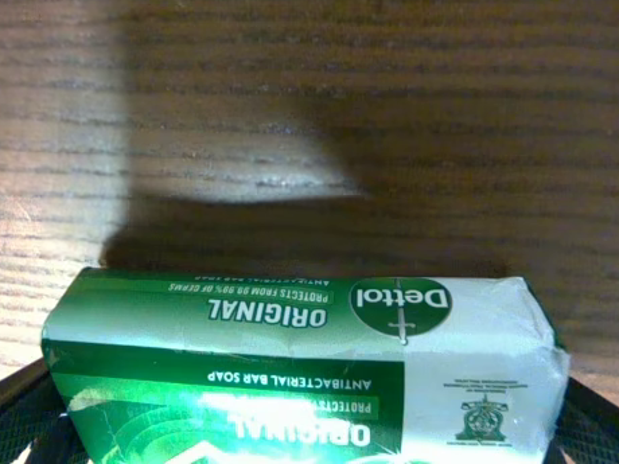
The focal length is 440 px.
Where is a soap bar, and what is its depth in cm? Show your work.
Location: (300, 357)
Edge pixels: (47, 366), (568, 366)
Size in the image = 568 - 47 = 521 px
Actual size: about 8.4 cm
Depth = focal length * actual size / size in the image = 440 * 8.4 / 521 = 7.1 cm
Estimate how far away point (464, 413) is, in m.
0.068
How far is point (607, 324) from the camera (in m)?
0.089
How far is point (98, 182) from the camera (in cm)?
8.7
